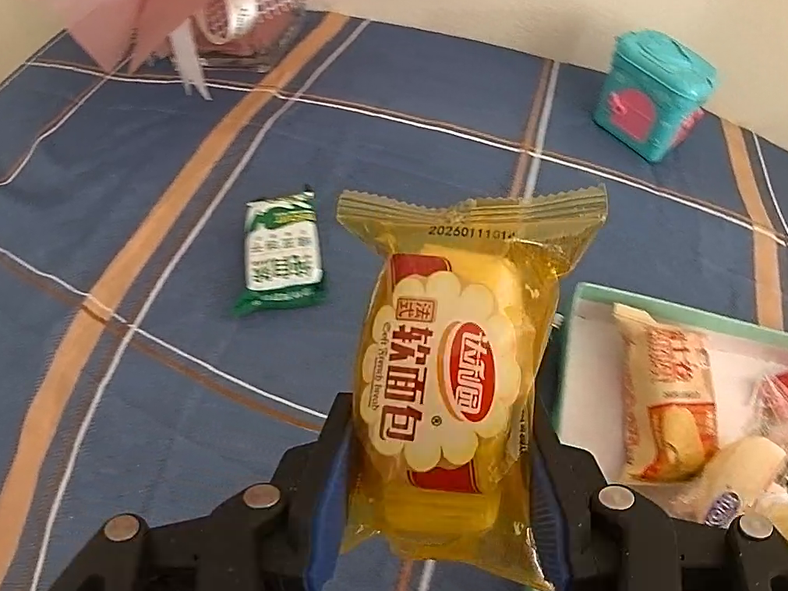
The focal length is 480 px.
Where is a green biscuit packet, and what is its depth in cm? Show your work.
Pixel: (283, 235)
Endpoints: (244, 255), (319, 246)
Size in pixels = √((319 - 244)² + (255 - 246)²) = 76 px
Physical size ≈ 4.2 cm
Depth = focal length · physical size / size in pixels = 480 · 4.2 / 76 = 26.5 cm
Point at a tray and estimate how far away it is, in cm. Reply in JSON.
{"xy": [742, 352], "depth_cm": 26.4}
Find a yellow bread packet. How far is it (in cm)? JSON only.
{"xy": [464, 299], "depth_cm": 10.0}
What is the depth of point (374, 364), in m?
0.098
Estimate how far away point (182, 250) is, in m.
0.275
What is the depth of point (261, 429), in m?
0.223
